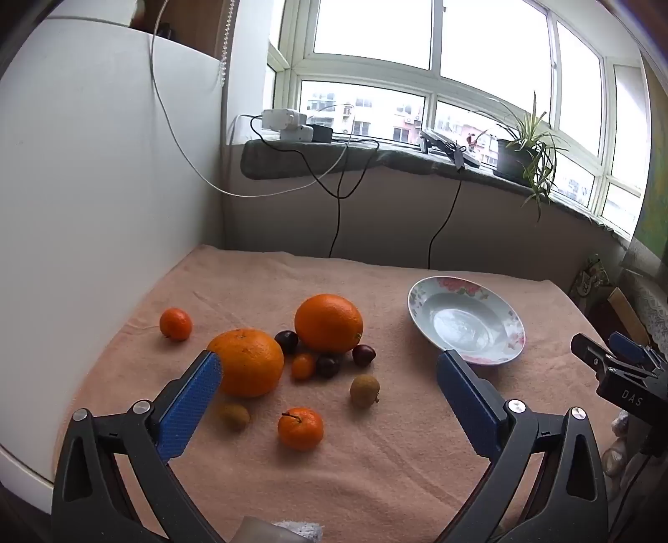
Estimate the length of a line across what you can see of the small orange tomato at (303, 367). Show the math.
Actual span ≈ 2.7 cm
Edges: (303, 353), (303, 381)
Span in the image = 381 - 353 = 28 px
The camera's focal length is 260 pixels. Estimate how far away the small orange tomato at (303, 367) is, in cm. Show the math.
Depth = focal length * actual span / span in the image = 260 * 2.7 / 28 = 25.1 cm
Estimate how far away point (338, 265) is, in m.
0.436
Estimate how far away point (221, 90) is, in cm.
40.4
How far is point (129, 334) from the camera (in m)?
0.245
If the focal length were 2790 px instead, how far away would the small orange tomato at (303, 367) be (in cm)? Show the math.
Depth = focal length * actual span / span in the image = 2790 * 2.7 / 28 = 269.0 cm
